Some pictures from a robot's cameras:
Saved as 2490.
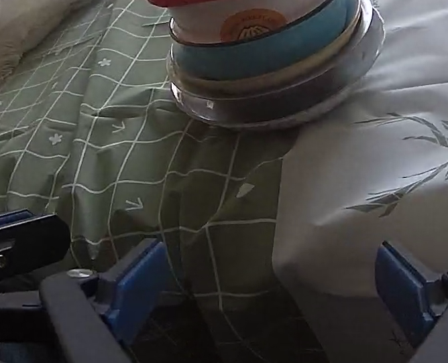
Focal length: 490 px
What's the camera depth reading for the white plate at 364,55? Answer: roughly 13.7 in
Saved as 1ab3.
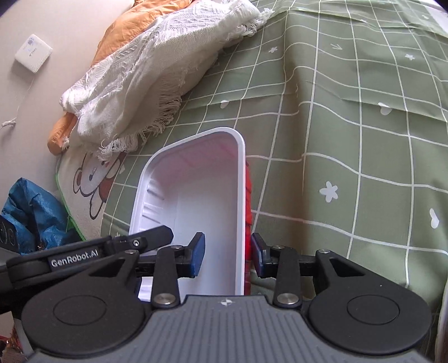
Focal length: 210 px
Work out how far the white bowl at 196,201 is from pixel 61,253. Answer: roughly 4.4 in
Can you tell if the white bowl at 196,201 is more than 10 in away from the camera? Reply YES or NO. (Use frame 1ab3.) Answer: NO
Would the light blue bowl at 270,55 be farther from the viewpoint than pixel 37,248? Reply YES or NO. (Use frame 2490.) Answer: YES
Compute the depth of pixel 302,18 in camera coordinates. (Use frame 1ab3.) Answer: roughly 8.2 in
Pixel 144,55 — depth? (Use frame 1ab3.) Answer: roughly 9.8 in
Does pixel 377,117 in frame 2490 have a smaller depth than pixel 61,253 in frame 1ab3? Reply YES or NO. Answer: NO
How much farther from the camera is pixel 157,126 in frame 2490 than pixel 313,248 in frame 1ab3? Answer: 11.8 in
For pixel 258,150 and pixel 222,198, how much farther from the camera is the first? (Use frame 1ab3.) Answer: roughly 1.1 in
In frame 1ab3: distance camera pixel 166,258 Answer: roughly 3.2 in
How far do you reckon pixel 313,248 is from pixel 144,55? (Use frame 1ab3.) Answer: roughly 12.8 in
